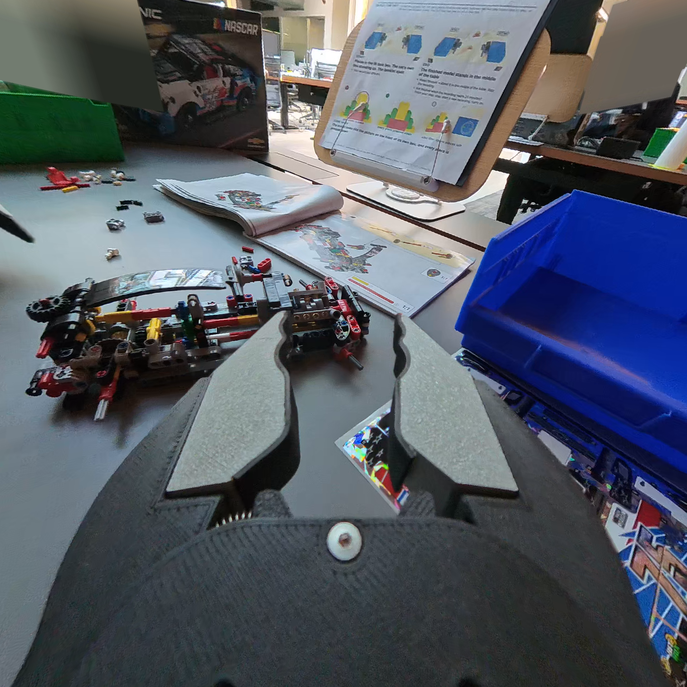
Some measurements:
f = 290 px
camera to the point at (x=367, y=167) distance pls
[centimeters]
49.5 centimeters
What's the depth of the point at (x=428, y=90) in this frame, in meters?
0.454 meters
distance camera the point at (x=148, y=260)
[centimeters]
33.5 centimeters
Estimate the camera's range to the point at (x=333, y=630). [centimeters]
4.1 centimeters
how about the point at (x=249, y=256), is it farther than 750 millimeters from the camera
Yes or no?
no
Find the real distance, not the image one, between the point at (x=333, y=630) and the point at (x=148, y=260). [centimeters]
39.6 centimeters
